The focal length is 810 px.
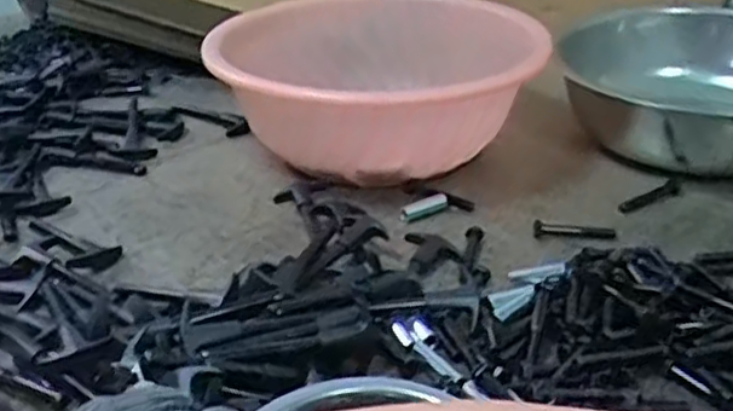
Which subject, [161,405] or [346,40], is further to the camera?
[346,40]

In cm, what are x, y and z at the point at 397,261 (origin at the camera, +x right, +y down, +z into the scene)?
(2.8, 5.2, 74.9)

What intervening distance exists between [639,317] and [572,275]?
0.081 meters

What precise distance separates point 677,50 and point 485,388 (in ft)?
2.417

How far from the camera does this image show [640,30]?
106.6 cm

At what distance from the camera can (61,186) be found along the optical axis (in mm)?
911

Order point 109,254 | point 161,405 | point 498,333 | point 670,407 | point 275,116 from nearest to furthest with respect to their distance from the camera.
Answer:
point 161,405 → point 670,407 → point 498,333 → point 109,254 → point 275,116

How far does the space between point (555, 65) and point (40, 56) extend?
0.825 meters

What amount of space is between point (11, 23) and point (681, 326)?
4.463 ft

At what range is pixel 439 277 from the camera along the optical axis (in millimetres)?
783

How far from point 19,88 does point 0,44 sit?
0.333 metres

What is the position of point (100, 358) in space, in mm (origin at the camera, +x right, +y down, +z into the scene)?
(-200, 115, 605)

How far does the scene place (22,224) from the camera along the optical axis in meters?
0.833

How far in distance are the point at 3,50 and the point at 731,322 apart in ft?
3.916

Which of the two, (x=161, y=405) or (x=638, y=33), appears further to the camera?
(x=638, y=33)

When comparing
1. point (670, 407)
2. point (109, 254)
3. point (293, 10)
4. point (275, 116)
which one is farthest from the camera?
point (293, 10)

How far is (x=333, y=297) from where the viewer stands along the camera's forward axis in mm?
656

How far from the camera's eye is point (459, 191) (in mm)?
884

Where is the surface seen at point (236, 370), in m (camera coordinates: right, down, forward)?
(-0.092, 0.117, 0.573)

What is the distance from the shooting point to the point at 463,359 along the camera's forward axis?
2.022 feet

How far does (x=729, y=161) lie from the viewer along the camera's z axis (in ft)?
2.845

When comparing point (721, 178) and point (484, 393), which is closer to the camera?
point (484, 393)

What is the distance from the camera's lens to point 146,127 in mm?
1015
